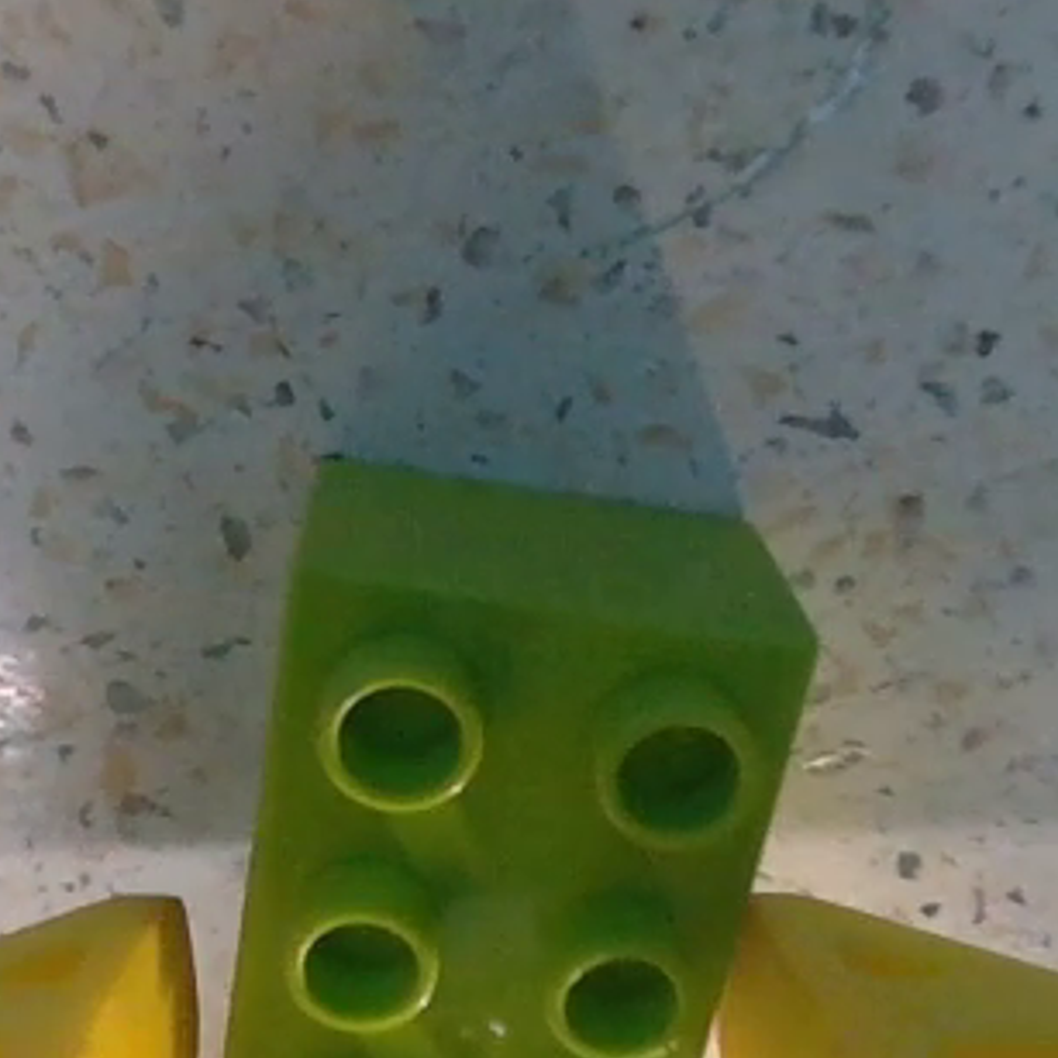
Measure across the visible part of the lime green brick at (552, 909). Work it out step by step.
Real size ≈ 3.1 cm
Edge pixels: (252, 865), (736, 937)
Size in the image = √((736 - 252)² + (937 - 865)²) = 489 px
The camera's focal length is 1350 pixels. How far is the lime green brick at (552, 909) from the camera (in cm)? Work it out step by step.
Depth = focal length · real size / size in the image = 1350 · 3.1 / 489 = 8.6 cm
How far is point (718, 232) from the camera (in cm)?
8.9
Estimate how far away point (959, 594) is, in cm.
9.8
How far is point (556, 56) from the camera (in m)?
0.09
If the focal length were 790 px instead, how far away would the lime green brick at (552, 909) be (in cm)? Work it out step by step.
Depth = focal length · real size / size in the image = 790 · 3.1 / 489 = 5.0 cm
